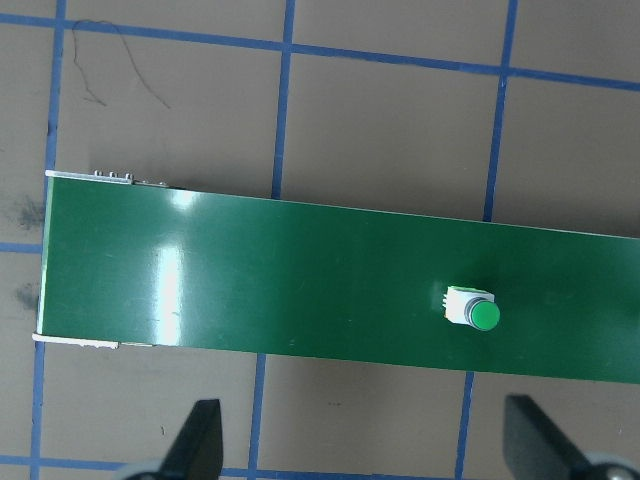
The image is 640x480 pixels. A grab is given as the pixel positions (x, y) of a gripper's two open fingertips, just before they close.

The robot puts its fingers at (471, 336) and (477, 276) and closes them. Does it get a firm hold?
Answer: Yes

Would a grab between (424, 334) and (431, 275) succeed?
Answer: No

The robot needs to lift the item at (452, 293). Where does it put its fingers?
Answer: [[468, 336], [472, 276]]

